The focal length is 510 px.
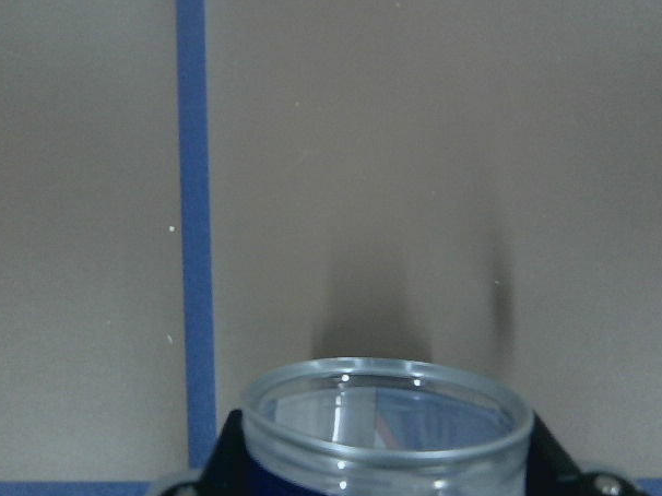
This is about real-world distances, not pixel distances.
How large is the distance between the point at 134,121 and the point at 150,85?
0.53 inches

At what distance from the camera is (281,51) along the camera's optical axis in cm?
17.4

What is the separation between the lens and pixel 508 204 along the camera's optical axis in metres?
0.172

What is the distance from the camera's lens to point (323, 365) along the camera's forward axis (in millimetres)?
171

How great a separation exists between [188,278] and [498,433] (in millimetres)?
113

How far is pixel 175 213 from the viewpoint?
176 millimetres

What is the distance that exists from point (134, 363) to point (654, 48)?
0.208m

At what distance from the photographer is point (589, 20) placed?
17.1 centimetres

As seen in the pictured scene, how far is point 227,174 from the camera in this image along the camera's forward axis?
0.574 feet

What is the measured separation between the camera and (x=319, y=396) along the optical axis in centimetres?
16.8

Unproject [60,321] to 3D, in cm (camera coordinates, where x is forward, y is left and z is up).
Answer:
(17.7, 9.3, -2.5)

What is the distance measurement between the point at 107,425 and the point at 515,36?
0.193m

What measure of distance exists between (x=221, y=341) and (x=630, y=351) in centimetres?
13.9

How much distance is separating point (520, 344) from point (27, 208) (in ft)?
0.577

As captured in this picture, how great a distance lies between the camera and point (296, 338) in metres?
0.173

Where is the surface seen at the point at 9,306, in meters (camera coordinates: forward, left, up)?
(0.177, 0.112, -0.020)

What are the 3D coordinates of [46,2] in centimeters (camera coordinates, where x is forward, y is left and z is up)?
(17.7, 10.0, 8.6)

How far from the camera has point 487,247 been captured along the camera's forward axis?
17.2cm
